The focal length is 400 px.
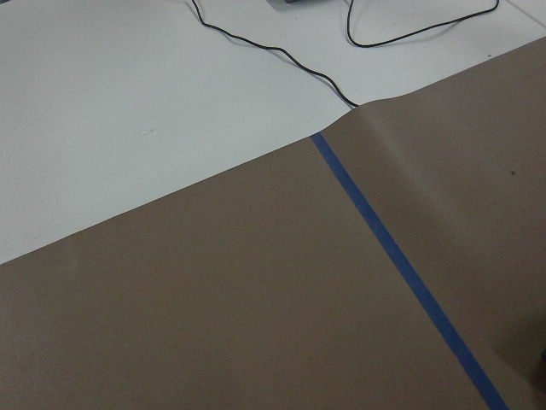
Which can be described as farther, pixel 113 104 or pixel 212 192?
pixel 113 104

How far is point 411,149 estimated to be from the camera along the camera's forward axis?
0.343 meters

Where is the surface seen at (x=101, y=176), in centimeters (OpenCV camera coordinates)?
(-22.1, -4.0, 50.9)

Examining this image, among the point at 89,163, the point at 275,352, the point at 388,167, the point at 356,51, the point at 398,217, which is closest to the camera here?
the point at 275,352

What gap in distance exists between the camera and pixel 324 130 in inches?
14.36

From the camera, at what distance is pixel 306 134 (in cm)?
50.5

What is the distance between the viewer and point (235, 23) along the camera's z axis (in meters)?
0.648

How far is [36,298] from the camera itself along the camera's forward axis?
316 mm

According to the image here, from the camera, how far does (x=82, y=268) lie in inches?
12.81

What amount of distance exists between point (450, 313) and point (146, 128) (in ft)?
1.446

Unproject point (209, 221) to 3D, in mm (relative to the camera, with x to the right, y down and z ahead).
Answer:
(-54, 12, 332)

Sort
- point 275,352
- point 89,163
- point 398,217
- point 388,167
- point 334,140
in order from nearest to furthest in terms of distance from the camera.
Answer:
point 275,352, point 398,217, point 388,167, point 334,140, point 89,163

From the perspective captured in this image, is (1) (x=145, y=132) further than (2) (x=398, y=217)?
Yes

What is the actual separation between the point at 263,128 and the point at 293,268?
10.43 inches

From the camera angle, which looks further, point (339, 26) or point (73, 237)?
point (339, 26)

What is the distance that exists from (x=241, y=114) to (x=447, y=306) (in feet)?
1.197

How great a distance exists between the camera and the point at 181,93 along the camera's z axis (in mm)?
574

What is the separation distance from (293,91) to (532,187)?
12.95 inches

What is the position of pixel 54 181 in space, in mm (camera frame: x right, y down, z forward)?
(-284, -34, 514)

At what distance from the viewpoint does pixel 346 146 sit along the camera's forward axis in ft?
1.159

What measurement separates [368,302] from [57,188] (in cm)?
42.1

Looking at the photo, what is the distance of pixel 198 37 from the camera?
0.641 metres

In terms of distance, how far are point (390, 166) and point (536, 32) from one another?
0.404 m
